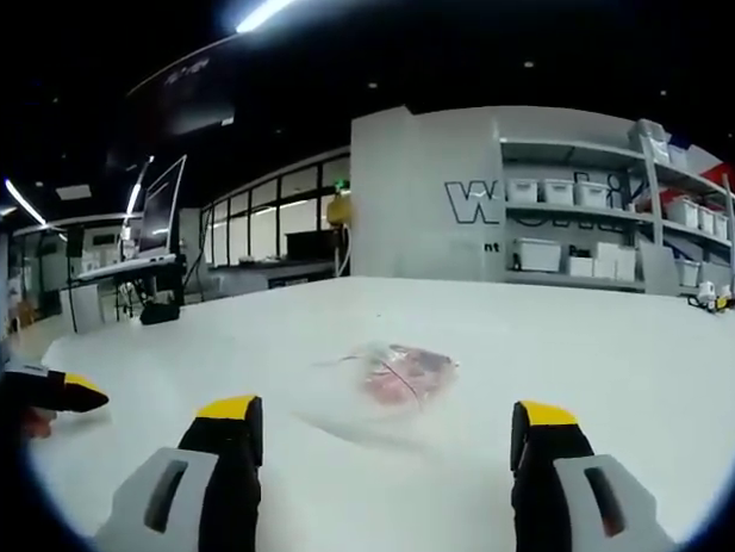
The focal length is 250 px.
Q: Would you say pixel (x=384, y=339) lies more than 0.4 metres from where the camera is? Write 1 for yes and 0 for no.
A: 0
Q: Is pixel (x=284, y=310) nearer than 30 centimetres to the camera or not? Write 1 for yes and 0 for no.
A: 0
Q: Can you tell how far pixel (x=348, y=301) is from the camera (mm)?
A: 610 millimetres or so.
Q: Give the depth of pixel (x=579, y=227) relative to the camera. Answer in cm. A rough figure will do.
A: Close to 185 centimetres.
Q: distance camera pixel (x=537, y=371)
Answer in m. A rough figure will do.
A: Approximately 0.20 metres.
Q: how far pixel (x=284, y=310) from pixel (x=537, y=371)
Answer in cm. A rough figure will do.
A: Just about 47 centimetres.
